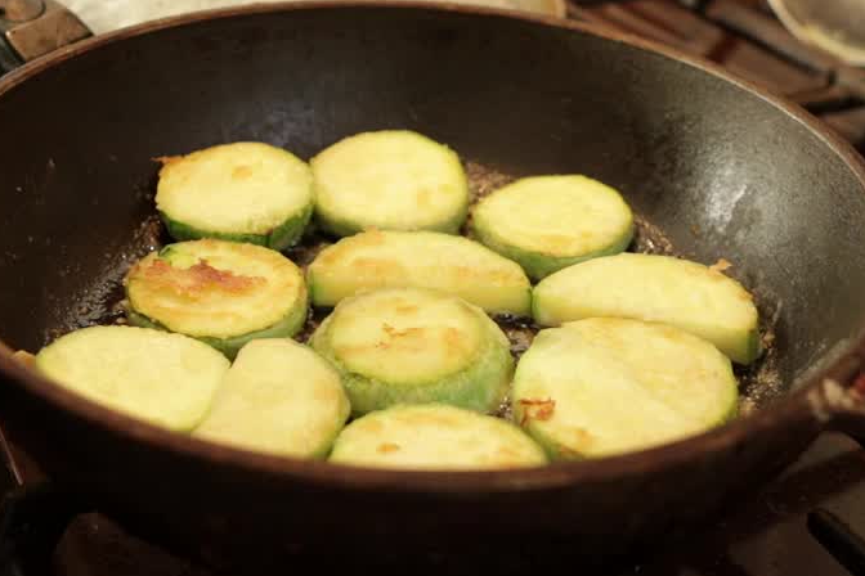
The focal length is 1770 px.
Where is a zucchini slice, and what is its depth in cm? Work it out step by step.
Position in the image: (619, 387)
Endpoints: (512, 392), (735, 381)
Size in pixels = √((735 - 512)² + (392 - 381)²) = 223 px
Actual size ≈ 6.3 cm
Distance from the camera = focal length · actual size / size in pixels = 1770 · 6.3 / 223 = 50.0 cm
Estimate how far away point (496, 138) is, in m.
0.666
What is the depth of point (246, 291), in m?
0.549
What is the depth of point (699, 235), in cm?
61.5
